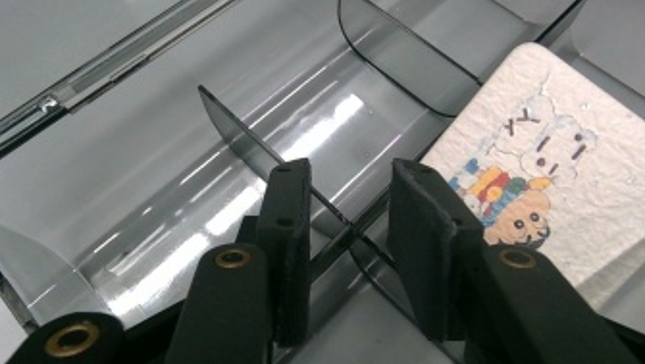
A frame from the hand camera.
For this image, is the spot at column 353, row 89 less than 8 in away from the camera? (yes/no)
Yes
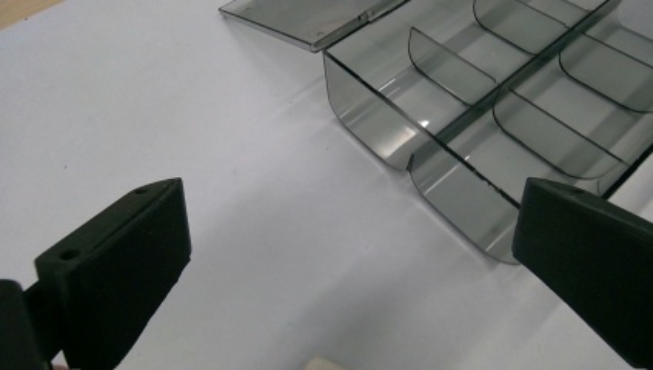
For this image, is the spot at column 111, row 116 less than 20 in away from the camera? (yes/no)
Yes
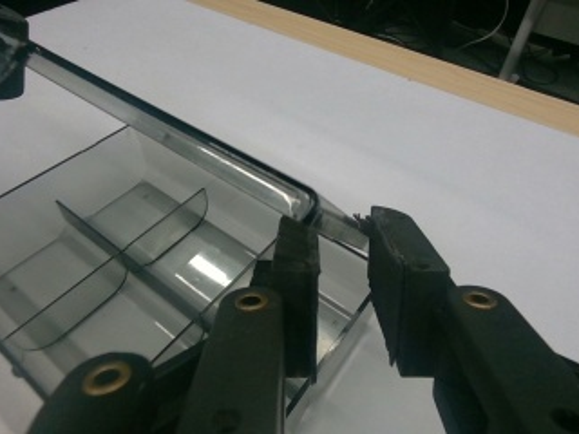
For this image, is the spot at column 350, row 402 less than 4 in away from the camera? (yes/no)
No
